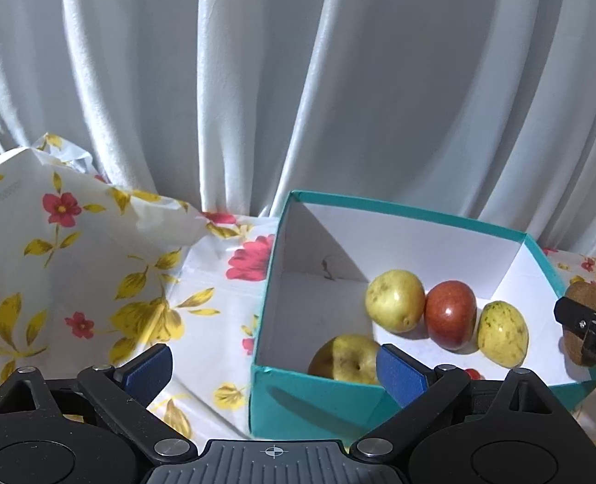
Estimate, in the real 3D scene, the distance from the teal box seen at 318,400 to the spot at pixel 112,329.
Approximately 22.6 centimeters.
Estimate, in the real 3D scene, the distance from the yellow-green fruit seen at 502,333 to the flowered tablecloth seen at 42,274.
Approximately 46.0 centimeters.
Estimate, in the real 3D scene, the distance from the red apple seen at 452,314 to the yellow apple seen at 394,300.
Approximately 6.1 centimeters.
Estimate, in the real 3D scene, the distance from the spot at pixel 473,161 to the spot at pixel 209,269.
Approximately 40.5 centimeters.
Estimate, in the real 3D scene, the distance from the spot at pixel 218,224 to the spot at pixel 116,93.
Approximately 22.0 centimeters.
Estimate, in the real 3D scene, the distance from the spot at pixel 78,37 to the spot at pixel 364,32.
Approximately 31.9 centimeters.
